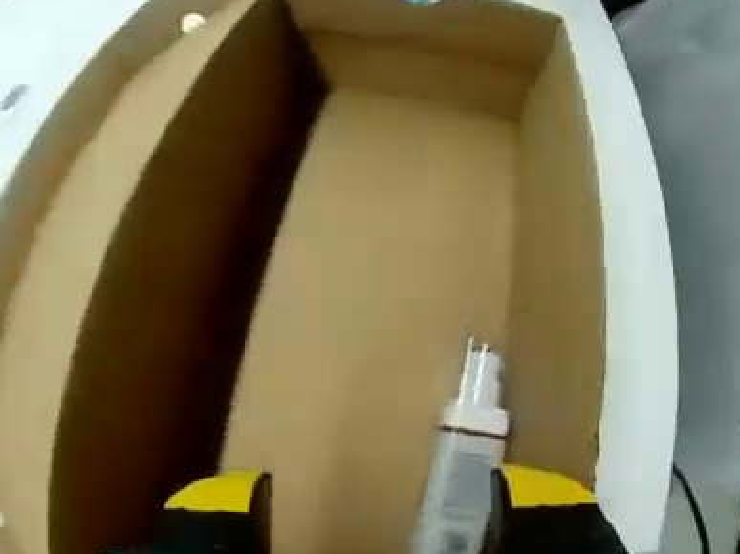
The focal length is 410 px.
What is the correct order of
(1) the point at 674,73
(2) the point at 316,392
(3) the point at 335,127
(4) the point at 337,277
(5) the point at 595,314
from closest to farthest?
(5) the point at 595,314 → (2) the point at 316,392 → (4) the point at 337,277 → (3) the point at 335,127 → (1) the point at 674,73

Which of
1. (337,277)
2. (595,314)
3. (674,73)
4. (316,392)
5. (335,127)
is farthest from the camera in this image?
(674,73)

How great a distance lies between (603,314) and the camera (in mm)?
105

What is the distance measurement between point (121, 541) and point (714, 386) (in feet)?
1.042

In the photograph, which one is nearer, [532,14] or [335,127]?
[532,14]

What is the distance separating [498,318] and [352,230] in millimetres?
87

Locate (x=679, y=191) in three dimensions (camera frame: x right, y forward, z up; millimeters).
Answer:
(253, 255, 73)

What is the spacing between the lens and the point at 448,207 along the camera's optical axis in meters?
0.216

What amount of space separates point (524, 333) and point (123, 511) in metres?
0.181

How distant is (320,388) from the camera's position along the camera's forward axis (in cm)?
17.9

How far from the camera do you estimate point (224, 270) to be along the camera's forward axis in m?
0.186

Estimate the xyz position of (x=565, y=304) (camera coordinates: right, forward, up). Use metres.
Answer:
(0.069, 0.132, -0.009)

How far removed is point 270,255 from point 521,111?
0.177 metres

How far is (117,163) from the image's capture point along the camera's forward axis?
0.141 metres

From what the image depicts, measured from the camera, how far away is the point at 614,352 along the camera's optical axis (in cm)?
19.0

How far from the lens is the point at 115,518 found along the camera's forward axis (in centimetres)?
10.6

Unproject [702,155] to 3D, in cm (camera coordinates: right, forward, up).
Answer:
(27.2, 23.8, 10.4)

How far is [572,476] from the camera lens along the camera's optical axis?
0.096 m

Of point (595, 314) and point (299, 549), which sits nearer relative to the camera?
point (595, 314)

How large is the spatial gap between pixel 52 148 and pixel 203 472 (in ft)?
0.737

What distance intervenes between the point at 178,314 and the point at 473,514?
0.143 m

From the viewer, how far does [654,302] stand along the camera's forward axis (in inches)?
7.91

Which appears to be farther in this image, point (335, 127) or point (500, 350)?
point (335, 127)
